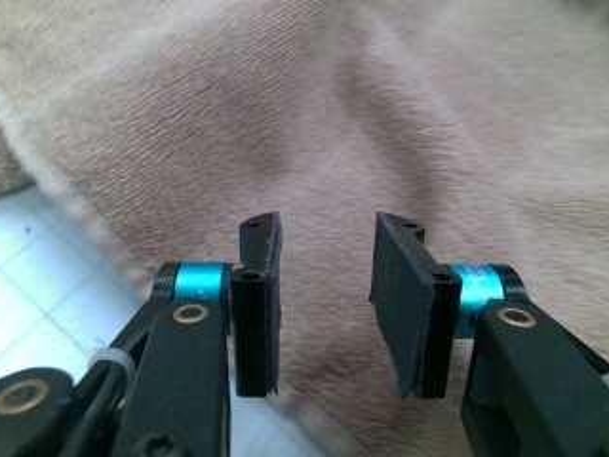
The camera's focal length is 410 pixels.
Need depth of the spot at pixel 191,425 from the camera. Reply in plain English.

In camera coordinates, the spot at pixel 191,425 has a depth of 49 millimetres.

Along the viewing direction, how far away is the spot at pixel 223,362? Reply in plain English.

The spot at pixel 223,362 sits 60 millimetres from the camera.

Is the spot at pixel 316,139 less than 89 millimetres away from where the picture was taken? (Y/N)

N

